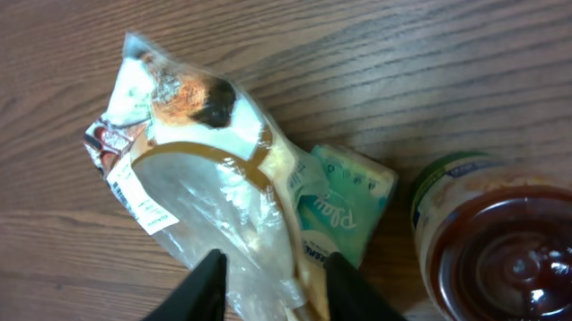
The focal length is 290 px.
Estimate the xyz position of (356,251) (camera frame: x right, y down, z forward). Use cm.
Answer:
(4.1, 5.3, 17.1)

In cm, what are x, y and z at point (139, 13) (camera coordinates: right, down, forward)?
(-11.5, -11.6, 22.6)

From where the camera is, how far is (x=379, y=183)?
162 millimetres

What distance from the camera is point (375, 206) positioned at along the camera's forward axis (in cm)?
16.4

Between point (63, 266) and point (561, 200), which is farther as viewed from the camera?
point (63, 266)

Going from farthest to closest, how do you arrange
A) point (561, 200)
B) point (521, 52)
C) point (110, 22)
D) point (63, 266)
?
point (63, 266), point (110, 22), point (521, 52), point (561, 200)

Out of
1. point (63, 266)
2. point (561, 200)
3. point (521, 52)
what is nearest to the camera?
point (561, 200)

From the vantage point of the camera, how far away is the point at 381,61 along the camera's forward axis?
17.6 centimetres

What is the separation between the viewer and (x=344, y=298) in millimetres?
69

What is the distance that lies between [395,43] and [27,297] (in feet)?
1.493

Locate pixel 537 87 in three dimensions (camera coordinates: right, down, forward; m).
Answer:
(0.133, -0.039, 0.154)

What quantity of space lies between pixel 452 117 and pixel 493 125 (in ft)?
0.071

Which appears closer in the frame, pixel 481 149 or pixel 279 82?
pixel 481 149

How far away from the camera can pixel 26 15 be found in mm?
266

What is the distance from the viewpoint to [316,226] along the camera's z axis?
177 millimetres

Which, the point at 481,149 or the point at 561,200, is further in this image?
the point at 481,149

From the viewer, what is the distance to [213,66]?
212 millimetres

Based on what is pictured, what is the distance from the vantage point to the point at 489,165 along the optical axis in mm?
127

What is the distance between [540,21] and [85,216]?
37.2 cm

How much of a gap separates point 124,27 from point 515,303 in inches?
11.57

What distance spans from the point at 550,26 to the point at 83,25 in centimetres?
32.8

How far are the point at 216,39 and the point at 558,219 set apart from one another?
8.18 inches

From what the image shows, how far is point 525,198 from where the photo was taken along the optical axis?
0.308 ft
